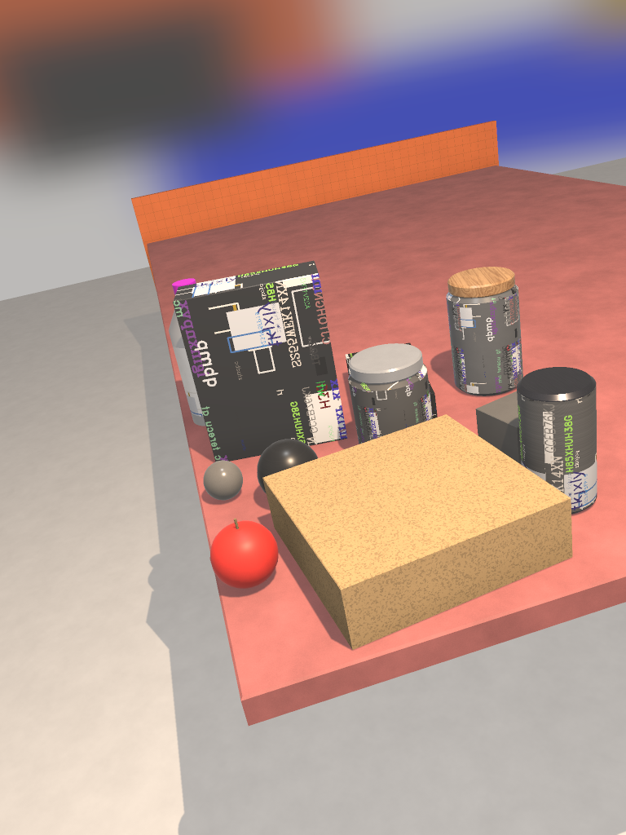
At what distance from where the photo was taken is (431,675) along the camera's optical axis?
134.8 centimetres

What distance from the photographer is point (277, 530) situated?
712 millimetres

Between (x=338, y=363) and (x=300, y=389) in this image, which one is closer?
(x=300, y=389)

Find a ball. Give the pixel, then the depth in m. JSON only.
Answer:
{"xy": [222, 480], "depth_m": 0.766}

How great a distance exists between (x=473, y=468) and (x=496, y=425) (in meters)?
0.091

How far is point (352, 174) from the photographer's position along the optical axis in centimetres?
235.5

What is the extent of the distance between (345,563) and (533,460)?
208mm

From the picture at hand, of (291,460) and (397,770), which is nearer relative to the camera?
(291,460)

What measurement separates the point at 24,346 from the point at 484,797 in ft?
11.104

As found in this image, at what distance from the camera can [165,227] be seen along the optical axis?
227.9 cm

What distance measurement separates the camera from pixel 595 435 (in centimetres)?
63.9

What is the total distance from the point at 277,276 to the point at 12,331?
3.750 meters

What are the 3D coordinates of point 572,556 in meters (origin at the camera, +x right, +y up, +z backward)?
(0.217, -0.116, -0.609)

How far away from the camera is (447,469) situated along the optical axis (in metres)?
0.654

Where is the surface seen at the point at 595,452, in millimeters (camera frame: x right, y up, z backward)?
(251, -31, -646)

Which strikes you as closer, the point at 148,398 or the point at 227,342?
the point at 227,342

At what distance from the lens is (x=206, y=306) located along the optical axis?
0.788m

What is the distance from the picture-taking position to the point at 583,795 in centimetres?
109.0

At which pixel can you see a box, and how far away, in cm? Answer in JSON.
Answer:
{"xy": [415, 525], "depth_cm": 58.5}
